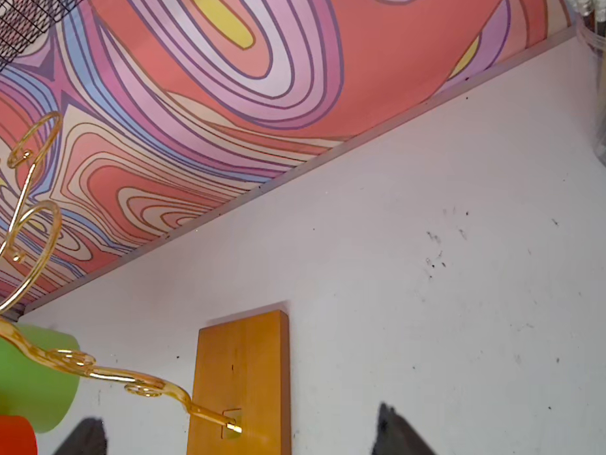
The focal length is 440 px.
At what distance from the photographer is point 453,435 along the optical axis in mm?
389

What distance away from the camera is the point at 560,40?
51.2cm

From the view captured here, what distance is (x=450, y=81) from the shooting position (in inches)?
22.21

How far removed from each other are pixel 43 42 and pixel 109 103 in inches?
4.06

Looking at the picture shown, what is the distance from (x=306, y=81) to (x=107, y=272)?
1.651ft

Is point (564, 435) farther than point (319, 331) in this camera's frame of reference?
No

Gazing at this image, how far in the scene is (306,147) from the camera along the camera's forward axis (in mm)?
624

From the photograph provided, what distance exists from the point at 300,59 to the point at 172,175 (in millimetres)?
259

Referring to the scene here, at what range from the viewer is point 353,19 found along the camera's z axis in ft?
1.605

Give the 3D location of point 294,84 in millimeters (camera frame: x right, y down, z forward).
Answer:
(-14, -169, 545)

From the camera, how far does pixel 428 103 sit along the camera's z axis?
1.845ft

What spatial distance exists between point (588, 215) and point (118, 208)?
608 mm

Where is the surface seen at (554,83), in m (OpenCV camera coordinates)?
(0.250, -0.140, 0.485)

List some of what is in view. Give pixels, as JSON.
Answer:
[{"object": "green glass", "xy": [10, 376]}]

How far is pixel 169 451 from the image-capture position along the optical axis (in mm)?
514

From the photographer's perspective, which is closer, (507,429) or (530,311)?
(507,429)

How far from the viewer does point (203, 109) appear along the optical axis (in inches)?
22.03
